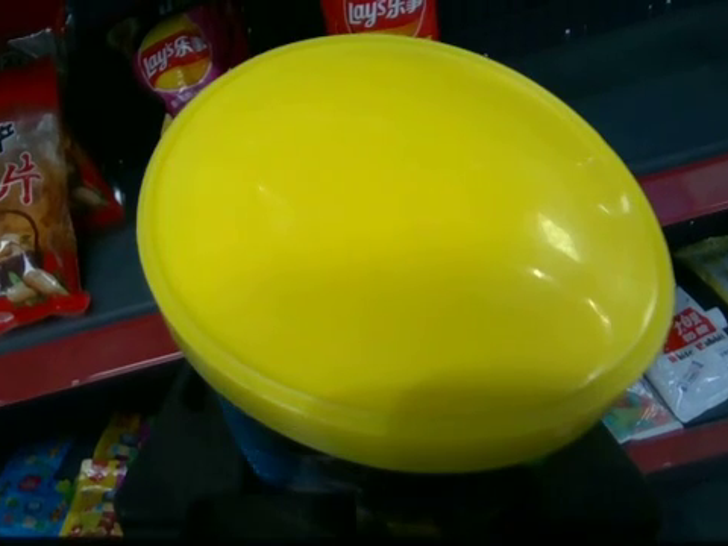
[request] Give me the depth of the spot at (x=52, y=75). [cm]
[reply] 46.0 cm
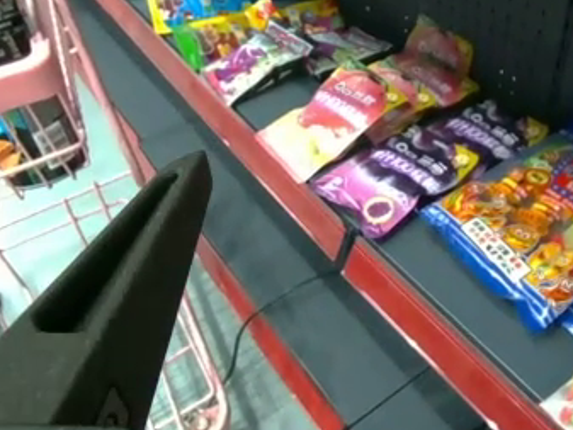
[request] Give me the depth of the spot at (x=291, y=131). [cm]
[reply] 68.2 cm
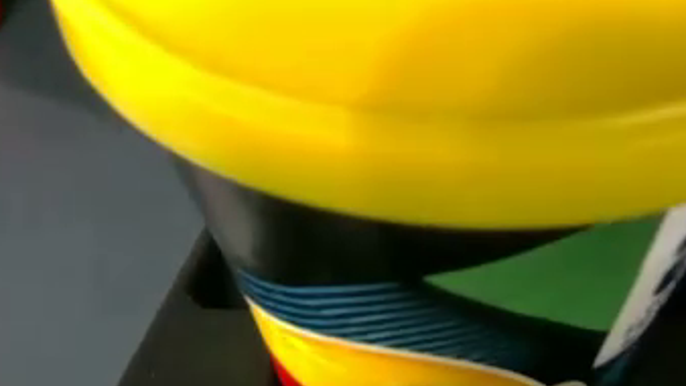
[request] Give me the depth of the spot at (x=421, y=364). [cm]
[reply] 6.5 cm
